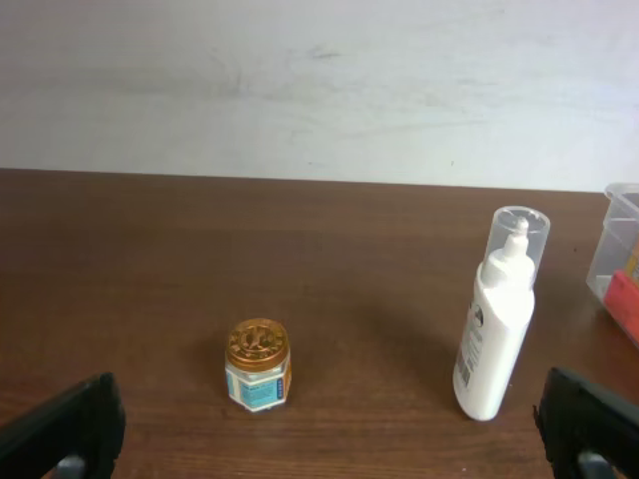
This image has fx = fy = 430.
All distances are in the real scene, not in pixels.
[request] For the log: distance between point (104, 304) and point (342, 117)?
[reply] 376 mm
[request] What depth would a depth sensor at the camera report for point (348, 81)?
[reply] 568 mm
[request] How far does point (567, 447) lie from the point of view of this shot?
[reply] 85 mm
[request] Along the viewing direction, how far away is point (175, 72)?
[reply] 581 mm
[request] How distant is point (175, 72) from point (348, 81)?
[reply] 231 mm
[request] Kindly provide the distance between point (526, 366) and point (567, 447).
[reply] 271 mm
